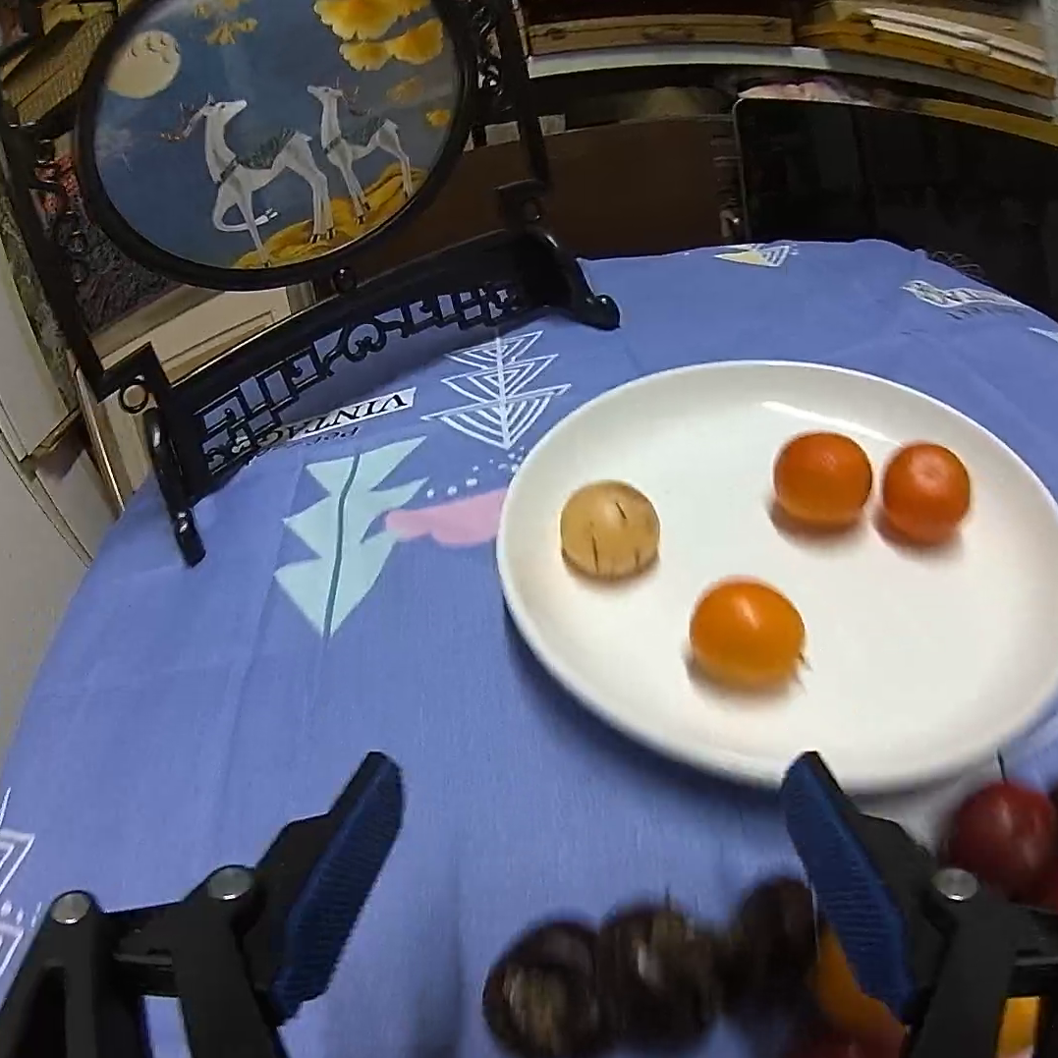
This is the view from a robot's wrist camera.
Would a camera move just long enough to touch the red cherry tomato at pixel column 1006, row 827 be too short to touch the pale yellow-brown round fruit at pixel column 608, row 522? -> yes
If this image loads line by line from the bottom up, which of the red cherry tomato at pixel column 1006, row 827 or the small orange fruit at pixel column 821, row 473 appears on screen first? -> the red cherry tomato
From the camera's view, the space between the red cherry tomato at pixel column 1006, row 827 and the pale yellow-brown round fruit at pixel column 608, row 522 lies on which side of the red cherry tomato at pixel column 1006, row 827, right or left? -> left
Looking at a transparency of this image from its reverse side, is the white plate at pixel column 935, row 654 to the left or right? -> left
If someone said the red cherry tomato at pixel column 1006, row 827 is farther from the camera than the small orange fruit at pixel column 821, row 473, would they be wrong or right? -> wrong
